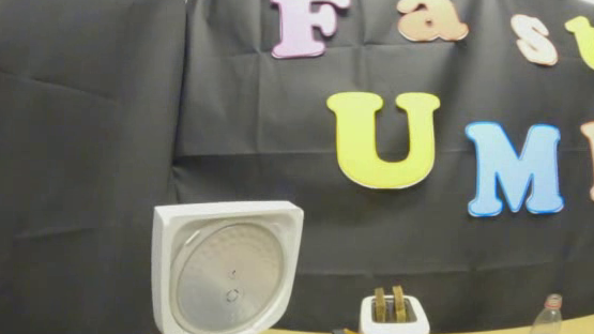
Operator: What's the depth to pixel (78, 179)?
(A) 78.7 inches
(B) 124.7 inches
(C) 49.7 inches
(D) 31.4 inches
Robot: D
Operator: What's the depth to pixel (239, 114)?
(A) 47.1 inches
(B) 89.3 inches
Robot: A
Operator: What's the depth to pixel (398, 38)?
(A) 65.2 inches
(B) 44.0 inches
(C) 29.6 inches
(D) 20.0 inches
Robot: B
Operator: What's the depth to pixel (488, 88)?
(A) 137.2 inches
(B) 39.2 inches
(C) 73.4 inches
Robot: B
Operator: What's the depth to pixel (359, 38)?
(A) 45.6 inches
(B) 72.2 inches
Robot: A
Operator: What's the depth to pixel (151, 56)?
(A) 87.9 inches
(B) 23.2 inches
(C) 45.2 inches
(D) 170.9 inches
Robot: C
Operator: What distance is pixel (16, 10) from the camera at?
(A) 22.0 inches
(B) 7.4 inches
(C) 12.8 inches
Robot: A
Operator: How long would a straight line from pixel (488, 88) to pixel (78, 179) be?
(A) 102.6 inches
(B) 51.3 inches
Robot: B
